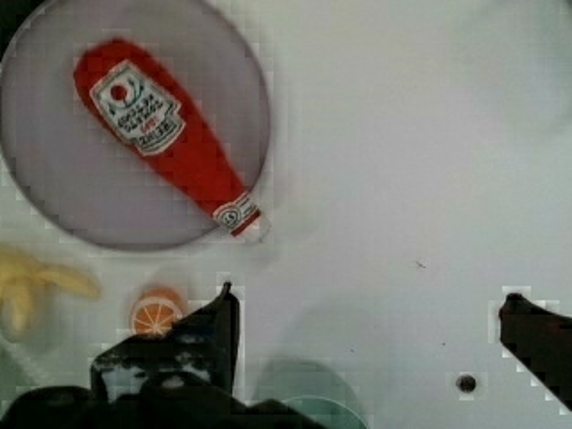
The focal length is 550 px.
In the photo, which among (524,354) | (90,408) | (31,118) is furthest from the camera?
(31,118)

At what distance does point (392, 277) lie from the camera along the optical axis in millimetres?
504

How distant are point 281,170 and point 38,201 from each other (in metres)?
0.219

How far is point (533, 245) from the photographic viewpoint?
51.2 cm

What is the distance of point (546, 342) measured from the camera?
5.91 inches

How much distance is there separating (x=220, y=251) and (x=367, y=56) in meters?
0.225

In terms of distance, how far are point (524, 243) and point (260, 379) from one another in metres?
0.268

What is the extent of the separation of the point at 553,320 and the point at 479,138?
15.74 inches

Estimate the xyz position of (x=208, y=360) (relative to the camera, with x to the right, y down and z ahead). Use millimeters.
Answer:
(-16, 30, 112)

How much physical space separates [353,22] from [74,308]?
365 millimetres

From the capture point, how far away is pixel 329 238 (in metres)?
0.500

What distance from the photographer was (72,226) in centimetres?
48.6

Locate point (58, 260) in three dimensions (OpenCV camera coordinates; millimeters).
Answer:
(-205, 41, 489)

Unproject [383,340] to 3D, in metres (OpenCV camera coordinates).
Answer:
(0.086, 0.112, 0.497)

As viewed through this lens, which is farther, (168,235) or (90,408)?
(168,235)

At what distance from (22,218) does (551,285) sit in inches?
18.80

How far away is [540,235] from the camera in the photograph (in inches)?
20.19

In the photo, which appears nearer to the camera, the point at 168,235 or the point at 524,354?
the point at 524,354

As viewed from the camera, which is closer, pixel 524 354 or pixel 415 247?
pixel 524 354

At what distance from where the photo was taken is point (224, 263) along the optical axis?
0.495 meters

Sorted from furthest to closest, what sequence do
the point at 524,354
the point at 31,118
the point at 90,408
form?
the point at 31,118
the point at 524,354
the point at 90,408

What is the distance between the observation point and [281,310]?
493 mm

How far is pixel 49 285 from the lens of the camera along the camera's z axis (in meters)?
0.492
